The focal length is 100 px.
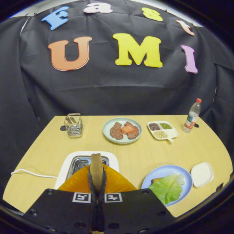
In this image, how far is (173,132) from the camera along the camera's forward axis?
0.52 meters

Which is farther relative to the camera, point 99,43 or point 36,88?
point 36,88

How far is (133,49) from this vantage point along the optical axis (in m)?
0.58

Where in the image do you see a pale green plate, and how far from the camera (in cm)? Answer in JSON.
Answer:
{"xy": [108, 130], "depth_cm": 54.3}

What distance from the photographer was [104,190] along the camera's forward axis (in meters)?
0.07

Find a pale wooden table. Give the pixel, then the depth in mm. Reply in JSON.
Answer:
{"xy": [137, 156], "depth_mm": 399}

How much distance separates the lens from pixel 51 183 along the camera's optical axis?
0.23 m

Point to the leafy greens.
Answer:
(168, 188)

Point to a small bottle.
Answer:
(192, 116)

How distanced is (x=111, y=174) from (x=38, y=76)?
2.657 ft

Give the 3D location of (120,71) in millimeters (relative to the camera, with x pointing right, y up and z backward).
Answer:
(32, 359, -663)

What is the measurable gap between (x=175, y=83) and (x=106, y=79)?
563 mm

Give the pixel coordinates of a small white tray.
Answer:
(202,174)

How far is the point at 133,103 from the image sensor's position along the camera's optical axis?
78.9cm

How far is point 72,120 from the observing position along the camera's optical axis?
1.482 feet

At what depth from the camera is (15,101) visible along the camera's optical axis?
0.45 metres

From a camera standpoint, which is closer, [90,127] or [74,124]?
[74,124]

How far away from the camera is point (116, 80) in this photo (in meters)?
0.69

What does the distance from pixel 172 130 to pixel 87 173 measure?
22.14 inches

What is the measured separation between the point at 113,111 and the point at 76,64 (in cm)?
48.6

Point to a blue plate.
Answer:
(188, 182)

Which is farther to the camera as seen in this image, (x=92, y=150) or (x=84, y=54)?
(x=84, y=54)

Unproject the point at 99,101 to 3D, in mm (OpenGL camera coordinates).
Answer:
(-127, 133, -751)
